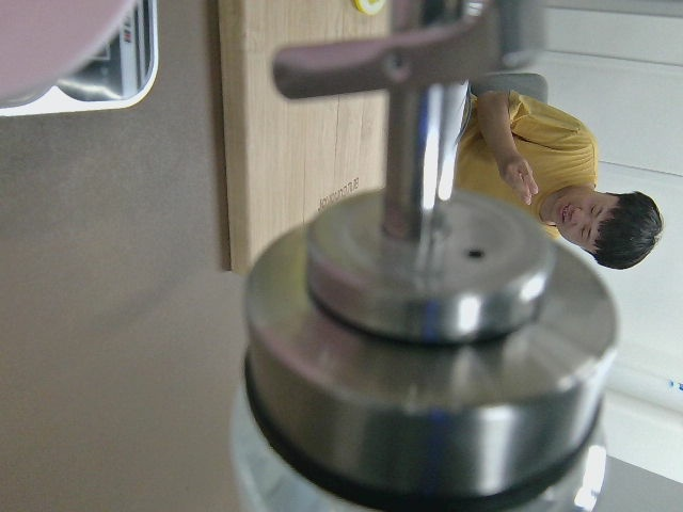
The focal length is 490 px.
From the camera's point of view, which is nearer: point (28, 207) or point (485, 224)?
point (485, 224)
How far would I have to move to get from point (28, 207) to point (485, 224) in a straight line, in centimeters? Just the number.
17.4
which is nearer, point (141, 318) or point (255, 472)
point (255, 472)
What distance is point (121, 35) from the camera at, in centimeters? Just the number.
18.6
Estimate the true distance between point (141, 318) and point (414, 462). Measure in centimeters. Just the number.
18.7
